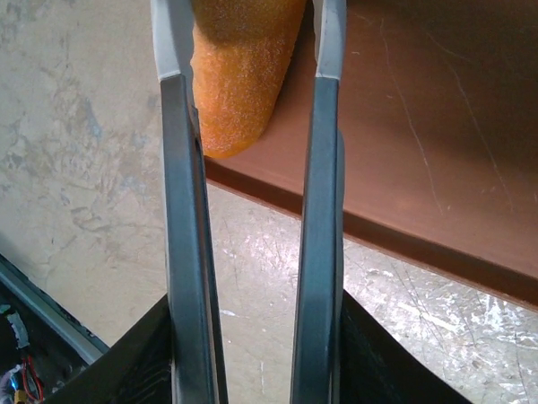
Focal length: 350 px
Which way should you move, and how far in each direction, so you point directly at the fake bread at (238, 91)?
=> The move is 0.8 cm left and 3.9 cm up.
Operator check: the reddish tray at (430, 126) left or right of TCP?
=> Right, that's it.
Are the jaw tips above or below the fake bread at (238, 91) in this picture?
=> In the picture, the jaw tips are below the fake bread at (238, 91).
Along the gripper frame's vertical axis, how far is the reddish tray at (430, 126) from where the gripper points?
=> The reddish tray at (430, 126) is 2.6 cm up.
